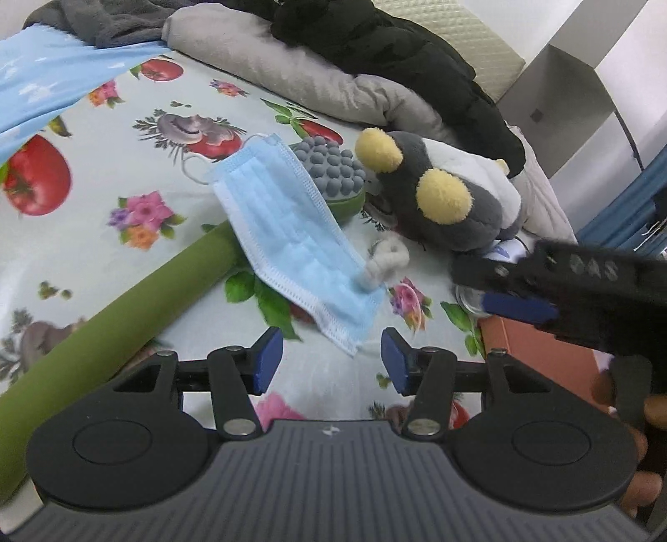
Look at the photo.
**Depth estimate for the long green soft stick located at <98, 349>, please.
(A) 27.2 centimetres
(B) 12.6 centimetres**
B

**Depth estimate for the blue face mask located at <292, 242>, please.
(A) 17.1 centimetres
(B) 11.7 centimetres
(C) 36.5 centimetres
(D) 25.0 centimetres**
D

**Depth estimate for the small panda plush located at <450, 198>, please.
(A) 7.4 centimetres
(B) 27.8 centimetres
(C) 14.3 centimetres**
B

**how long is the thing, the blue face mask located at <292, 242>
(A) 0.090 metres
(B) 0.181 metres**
B

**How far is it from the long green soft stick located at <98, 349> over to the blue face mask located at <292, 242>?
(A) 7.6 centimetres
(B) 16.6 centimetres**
B

